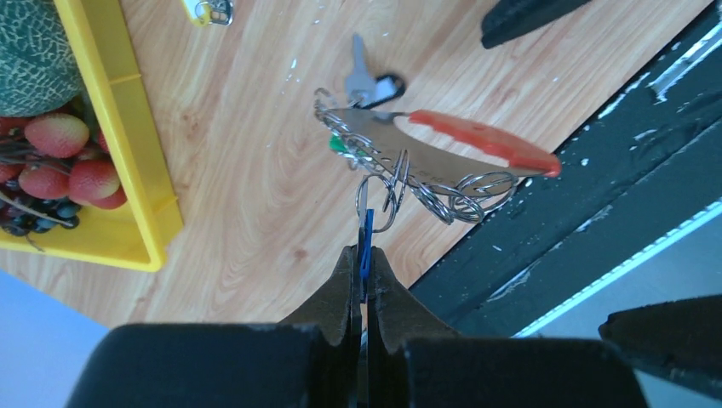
point column 174, row 84 depth value - 0.332 m
distance from point column 285, row 140 to the black-headed key at pixel column 370, row 85 - 0.097 m
the black rail at pixel column 596, row 170 depth from viewpoint - 0.292 m
the black-headed key at pixel column 370, row 85 camera distance - 0.293 m
depth reading for point column 285, row 140 - 0.338 m
farthest of point column 381, row 297 and point column 114, row 87 - point column 114, row 87
lens-to-point column 203, row 17 distance - 0.294 m
point column 249, row 292 distance from viewpoint - 0.453 m
